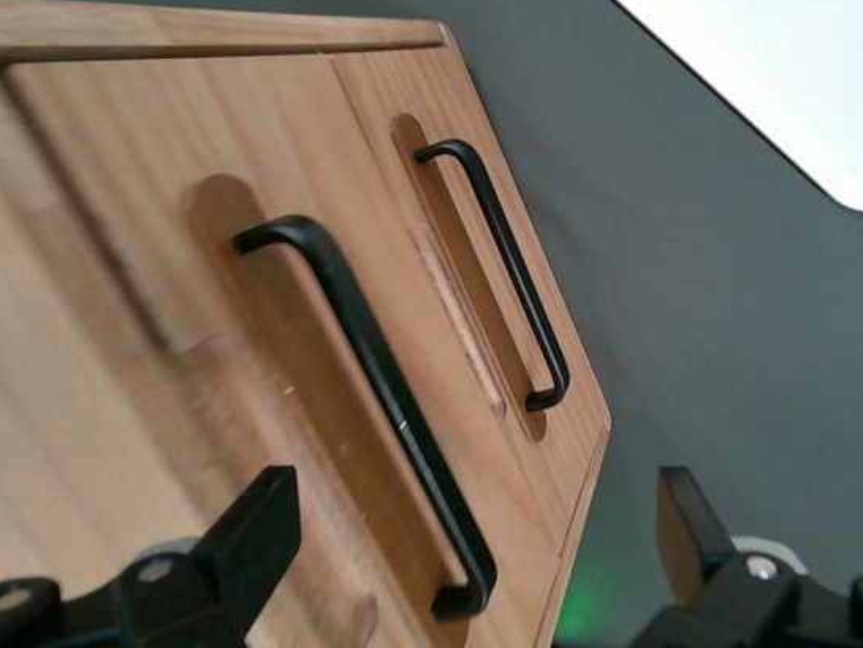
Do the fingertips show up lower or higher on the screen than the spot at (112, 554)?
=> higher
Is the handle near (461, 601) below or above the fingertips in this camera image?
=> below
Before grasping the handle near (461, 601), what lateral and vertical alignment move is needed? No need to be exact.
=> 0 in left, then 4 in down
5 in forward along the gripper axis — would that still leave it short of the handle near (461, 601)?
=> no
